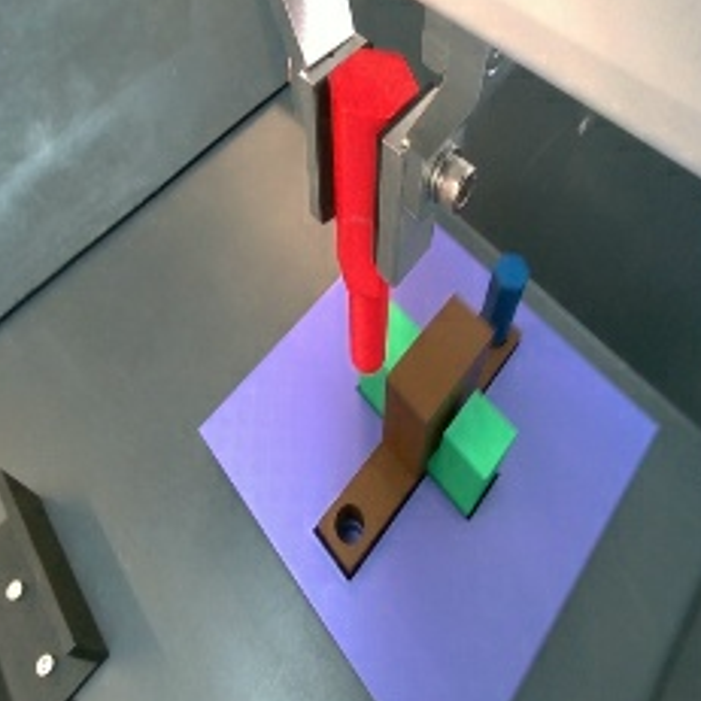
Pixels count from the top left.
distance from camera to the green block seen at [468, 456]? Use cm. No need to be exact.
27 centimeters.
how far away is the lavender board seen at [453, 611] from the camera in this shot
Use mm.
Approximately 283 millimeters.
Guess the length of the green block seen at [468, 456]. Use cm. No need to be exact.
That's around 6 centimeters.
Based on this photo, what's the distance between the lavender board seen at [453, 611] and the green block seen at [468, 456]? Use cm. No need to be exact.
They're about 8 centimeters apart.
